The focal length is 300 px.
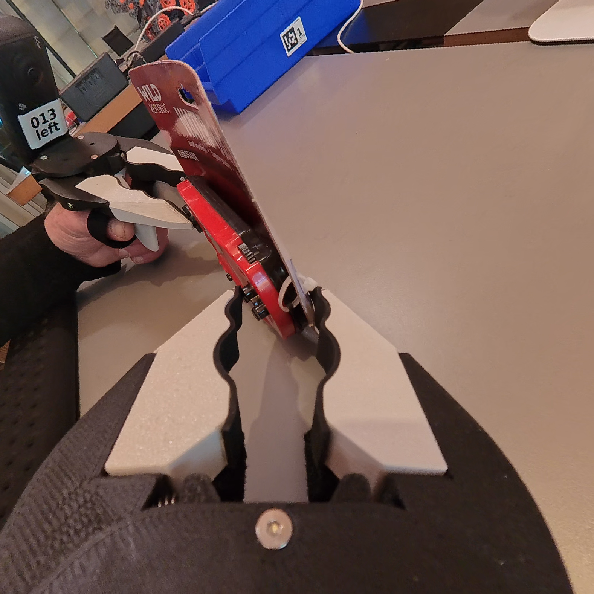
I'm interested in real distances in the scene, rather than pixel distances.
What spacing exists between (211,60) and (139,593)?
57.0cm

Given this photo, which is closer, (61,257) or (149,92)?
(149,92)

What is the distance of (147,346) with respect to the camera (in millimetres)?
272

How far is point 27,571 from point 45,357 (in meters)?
0.345

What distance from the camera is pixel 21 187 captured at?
625 mm

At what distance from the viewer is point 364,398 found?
77 mm

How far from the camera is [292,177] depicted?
0.331m

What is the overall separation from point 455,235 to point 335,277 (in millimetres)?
79

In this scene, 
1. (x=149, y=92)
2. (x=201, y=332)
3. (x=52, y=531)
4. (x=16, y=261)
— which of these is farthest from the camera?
(x=16, y=261)

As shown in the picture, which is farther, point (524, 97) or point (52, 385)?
point (52, 385)

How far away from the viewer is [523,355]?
14.6cm

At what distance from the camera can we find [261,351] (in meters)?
0.212

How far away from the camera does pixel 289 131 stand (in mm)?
396

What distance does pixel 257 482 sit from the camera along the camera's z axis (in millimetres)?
159

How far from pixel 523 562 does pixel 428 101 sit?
341 millimetres

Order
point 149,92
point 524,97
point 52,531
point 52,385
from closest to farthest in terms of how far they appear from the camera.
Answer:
point 52,531
point 149,92
point 524,97
point 52,385

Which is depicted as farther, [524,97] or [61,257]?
[61,257]

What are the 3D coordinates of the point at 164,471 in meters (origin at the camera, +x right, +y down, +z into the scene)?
(-0.027, 0.036, 0.058)

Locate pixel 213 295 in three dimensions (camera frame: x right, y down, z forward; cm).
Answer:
(-7.8, 0.0, 27.3)

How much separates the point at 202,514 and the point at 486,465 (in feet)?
0.188

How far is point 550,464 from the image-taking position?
119 mm

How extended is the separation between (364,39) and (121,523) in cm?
57.5

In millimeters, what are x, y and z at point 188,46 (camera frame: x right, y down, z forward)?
(-205, -461, 591)
